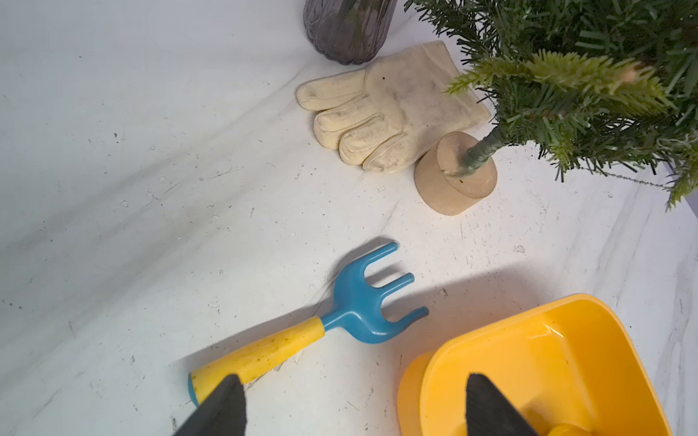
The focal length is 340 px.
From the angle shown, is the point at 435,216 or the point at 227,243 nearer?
the point at 227,243

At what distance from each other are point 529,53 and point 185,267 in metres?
0.28

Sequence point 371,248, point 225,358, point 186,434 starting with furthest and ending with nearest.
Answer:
point 371,248 → point 225,358 → point 186,434

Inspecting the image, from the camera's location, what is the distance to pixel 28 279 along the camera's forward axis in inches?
9.89

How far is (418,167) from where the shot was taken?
38.2 centimetres

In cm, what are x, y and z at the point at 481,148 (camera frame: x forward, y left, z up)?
(32.6, -13.1, 6.5)

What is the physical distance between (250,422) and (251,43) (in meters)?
0.35

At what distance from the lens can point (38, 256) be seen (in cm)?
25.7

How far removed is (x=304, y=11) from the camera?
39.9 cm

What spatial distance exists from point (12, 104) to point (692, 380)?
780mm

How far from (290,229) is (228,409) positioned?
0.790 feet

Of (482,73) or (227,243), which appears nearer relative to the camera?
(482,73)

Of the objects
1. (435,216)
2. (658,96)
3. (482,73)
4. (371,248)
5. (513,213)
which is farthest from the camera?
(513,213)

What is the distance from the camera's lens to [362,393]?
29.6 centimetres

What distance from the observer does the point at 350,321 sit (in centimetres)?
29.3

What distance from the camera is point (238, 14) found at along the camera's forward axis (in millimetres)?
387

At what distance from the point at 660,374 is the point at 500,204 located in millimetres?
276

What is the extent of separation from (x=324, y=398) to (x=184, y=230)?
17.6cm

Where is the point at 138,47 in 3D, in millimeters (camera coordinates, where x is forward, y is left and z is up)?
(334, 206, 158)

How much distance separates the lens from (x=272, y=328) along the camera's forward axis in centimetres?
29.1

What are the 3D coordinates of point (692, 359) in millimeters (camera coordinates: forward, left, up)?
(438, -456, -175)

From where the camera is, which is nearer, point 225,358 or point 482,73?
point 482,73

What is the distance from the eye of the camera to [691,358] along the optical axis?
17.20 inches
